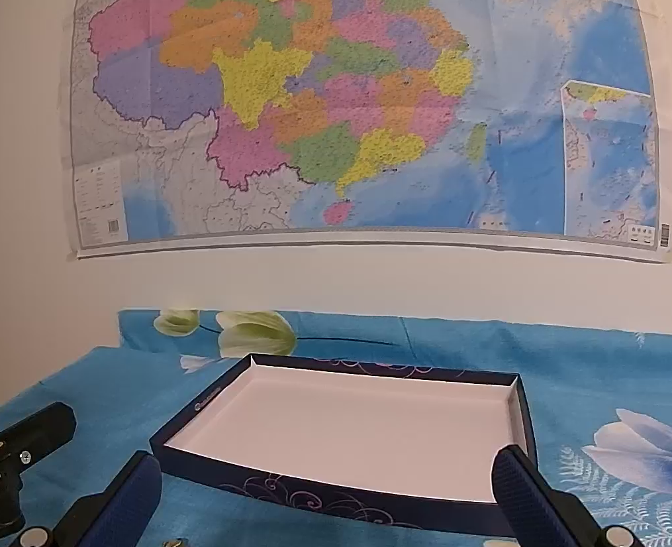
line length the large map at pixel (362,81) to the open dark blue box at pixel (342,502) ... 0.443 m.
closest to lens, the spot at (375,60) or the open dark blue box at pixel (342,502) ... The open dark blue box at pixel (342,502).
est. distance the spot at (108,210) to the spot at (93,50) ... 0.310 m.
